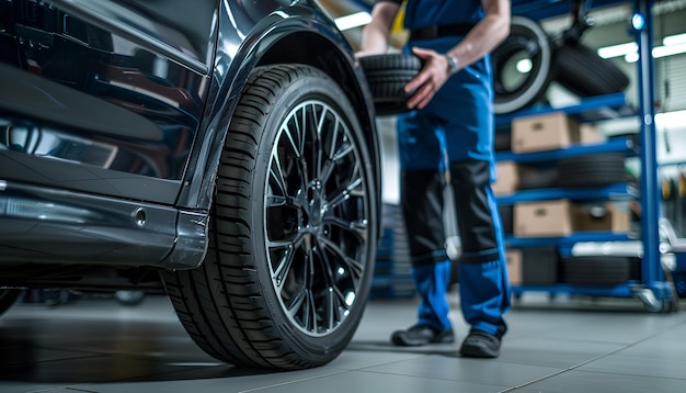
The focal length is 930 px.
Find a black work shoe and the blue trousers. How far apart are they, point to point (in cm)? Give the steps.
Black work shoe: pixel (421, 336), depth ≈ 281.9 cm
Blue trousers: pixel (470, 179), depth ≈ 269.6 cm
Offset across the image ≈ 49.1 cm
Depth offset = 281.9 − 269.6 = 12.3 cm
Straight-line distance = √(offset across the image² + depth offset²) = √(49.1² + 12.3²) = 50.6 cm
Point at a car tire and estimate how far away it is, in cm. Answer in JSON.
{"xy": [284, 227], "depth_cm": 226.6}
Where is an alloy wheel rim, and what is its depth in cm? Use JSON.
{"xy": [317, 219], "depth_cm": 230.8}
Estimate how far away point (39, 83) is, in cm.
171.6
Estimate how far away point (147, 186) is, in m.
1.890
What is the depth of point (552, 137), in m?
4.816
